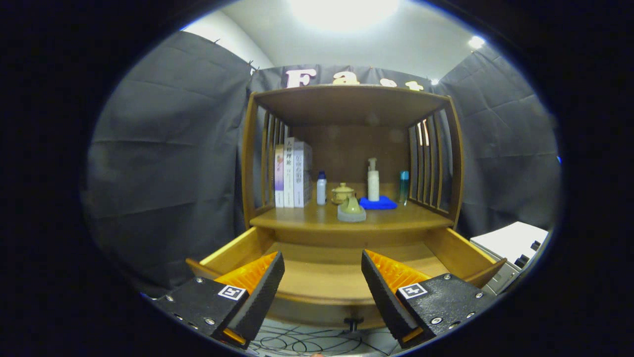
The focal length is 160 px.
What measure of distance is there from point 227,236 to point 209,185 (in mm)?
386

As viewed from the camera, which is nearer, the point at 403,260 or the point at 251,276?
the point at 251,276

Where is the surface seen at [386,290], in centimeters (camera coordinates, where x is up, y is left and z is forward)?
(-7.7, -4.2, 6.8)

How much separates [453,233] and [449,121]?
1.093ft

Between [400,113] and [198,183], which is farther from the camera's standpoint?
[198,183]

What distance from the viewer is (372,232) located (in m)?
0.323

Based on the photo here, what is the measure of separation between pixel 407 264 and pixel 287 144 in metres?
0.550

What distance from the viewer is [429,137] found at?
0.435 metres

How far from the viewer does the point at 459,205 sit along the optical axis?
0.281 meters

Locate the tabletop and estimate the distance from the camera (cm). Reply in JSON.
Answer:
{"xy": [317, 218], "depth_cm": 41.8}

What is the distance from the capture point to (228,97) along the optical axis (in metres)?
0.922

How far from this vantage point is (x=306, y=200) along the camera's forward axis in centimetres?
58.0

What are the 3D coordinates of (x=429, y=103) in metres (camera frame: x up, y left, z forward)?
(0.254, -0.319, 0.334)

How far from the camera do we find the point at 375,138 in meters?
0.653

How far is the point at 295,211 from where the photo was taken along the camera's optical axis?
481mm

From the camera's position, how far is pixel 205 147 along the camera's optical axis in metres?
0.796

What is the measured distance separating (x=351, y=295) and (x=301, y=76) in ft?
5.307

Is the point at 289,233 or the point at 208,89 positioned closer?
the point at 289,233
